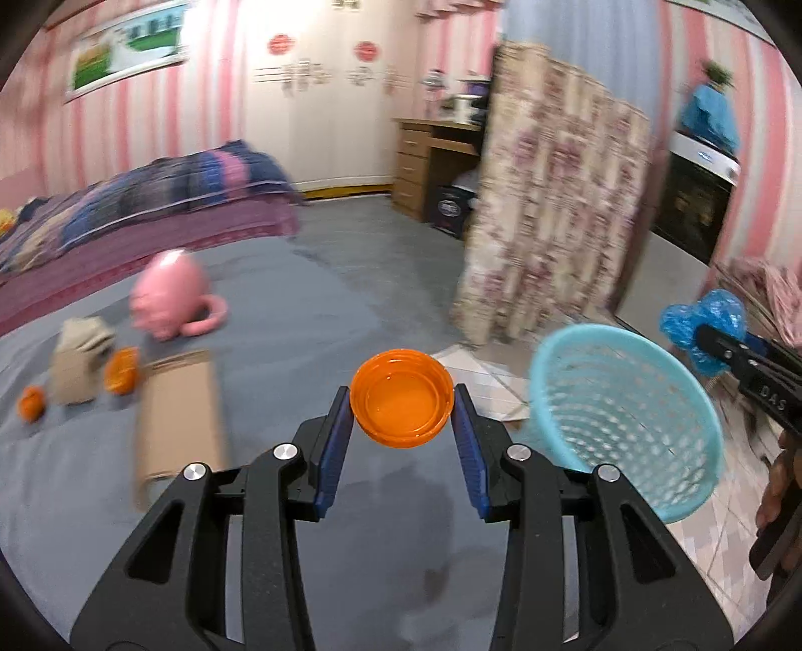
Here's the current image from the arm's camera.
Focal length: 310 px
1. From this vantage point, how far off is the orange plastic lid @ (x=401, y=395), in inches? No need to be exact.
5 in
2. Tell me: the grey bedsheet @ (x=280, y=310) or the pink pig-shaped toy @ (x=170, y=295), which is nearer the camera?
the pink pig-shaped toy
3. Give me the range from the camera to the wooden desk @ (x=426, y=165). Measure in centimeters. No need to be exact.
188 cm
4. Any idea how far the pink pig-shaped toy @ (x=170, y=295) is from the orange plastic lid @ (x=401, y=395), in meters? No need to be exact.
0.26 m
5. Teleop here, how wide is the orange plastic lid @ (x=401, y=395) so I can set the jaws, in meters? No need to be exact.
0.04 m
